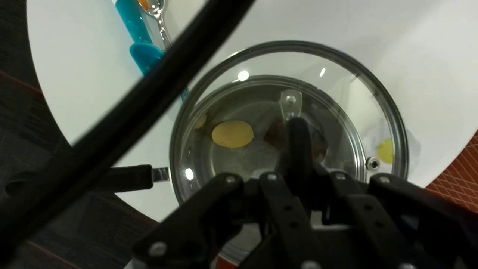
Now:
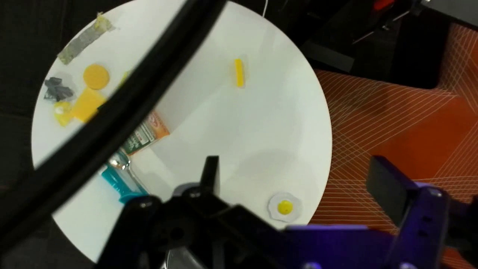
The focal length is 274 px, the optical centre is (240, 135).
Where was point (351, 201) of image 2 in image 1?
hidden
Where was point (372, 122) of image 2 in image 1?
out of view
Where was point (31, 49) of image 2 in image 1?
out of view
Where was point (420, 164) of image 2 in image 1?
out of view
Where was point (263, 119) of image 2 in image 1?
out of view
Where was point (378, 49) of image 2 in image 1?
out of view
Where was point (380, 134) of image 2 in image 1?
out of view
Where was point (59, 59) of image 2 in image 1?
out of view
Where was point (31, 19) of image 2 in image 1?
out of view
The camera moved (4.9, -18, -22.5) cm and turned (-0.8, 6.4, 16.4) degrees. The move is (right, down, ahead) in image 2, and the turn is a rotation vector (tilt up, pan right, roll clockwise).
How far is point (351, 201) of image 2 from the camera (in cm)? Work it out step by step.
In image 1: hidden, so can't triangulate
Depth by eye ≈ 85.7 cm
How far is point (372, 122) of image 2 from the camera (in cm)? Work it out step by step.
In image 1: out of view, so can't triangulate
Depth by eye ≈ 86.5 cm
